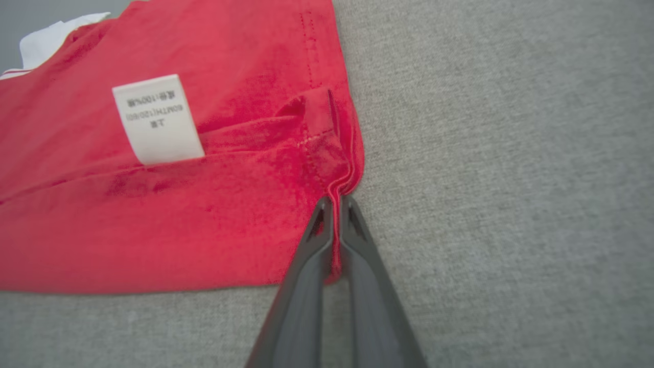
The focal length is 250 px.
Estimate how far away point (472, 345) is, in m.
0.071
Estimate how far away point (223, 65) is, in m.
0.136
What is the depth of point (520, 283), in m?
0.073
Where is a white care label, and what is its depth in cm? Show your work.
Position in the image: (156, 118)
Endpoints: (144, 81), (170, 161)
Size in the image = √((170 - 144)² + (161 - 81)²) = 84 px
Physical size ≈ 3.2 cm
Distance from the camera = focal length × physical size / size in the image = 250 × 3.2 / 84 = 9.5 cm
